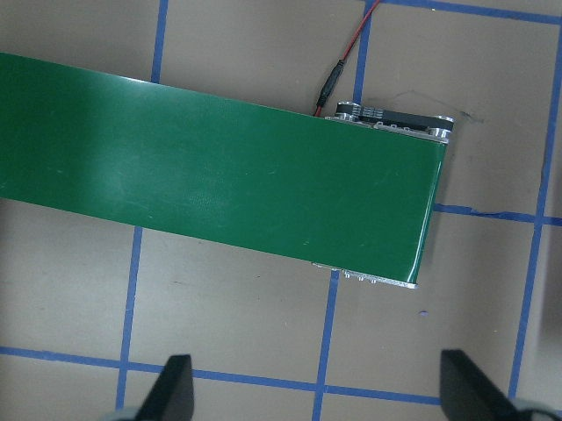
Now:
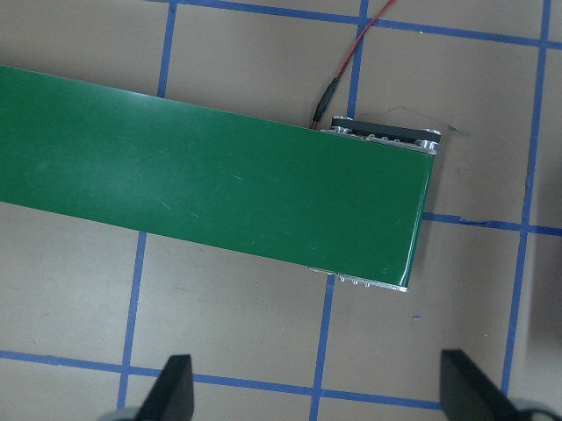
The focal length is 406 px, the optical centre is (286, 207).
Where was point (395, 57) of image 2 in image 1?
[405, 37]
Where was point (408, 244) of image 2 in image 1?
[417, 239]
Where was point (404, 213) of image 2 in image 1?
[413, 206]
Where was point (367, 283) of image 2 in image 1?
[373, 280]
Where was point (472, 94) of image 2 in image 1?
[487, 77]
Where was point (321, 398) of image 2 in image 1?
[325, 394]
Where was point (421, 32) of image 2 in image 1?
[432, 9]
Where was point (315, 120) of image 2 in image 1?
[319, 106]
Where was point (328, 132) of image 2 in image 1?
[334, 119]
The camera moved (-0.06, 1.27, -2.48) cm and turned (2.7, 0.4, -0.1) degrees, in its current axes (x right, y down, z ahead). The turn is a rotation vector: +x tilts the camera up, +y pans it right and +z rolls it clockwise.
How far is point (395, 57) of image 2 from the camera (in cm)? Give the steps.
Same point in image 1: (405, 37)
Lens distortion: small
Without the rotation = (405, 37) rotated by (-2.7, -0.4, 0.1) degrees = (400, 60)
Shift in x = 400 - 395 = 5 px, too small to triangulate
Depth ≈ 52.2 cm
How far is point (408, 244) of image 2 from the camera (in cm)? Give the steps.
Same point in image 1: (417, 239)
Lens distortion: small
Without the rotation = (417, 239) rotated by (-2.7, -0.4, 0.1) degrees = (414, 258)
Shift in y = 258 - 244 = 14 px
Pixels from centre = 258 - 207 = 51 px
Depth = (focal length * move down - pixels from centre * move ahead) / shift = (406 * 1.27 - 51 * (-2.48)) / 14 = (515.62 - (-126.48)) / 14 = 642.1 / 14 = 45.9 cm
